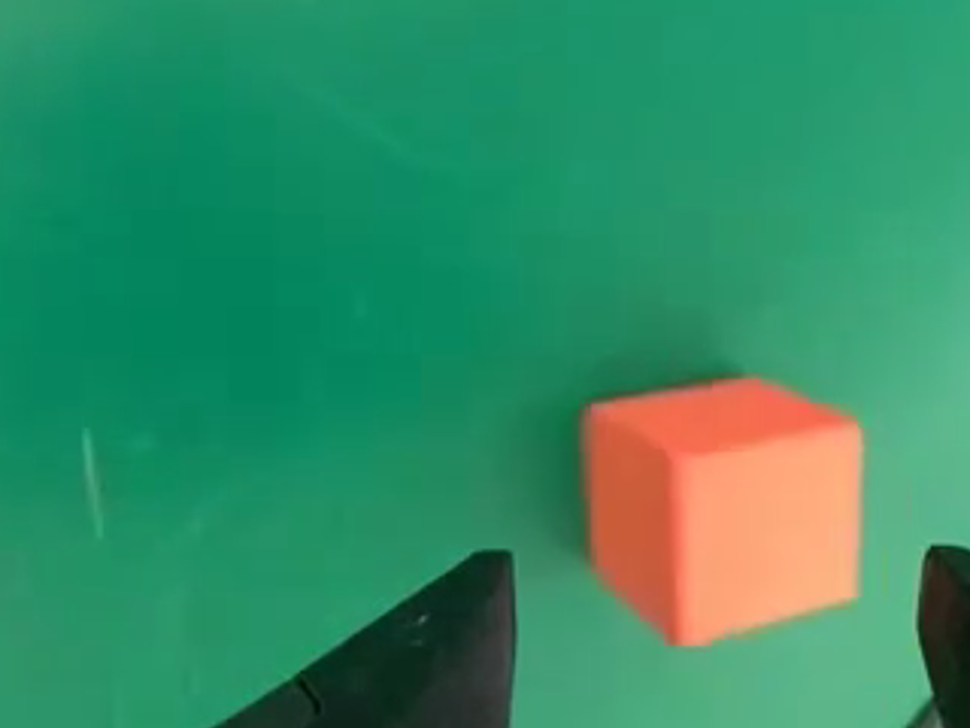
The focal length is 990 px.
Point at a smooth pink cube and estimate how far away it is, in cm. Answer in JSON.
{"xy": [725, 505], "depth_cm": 13.5}
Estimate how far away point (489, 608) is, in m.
0.089
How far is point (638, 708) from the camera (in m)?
0.181
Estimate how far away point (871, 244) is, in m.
0.175
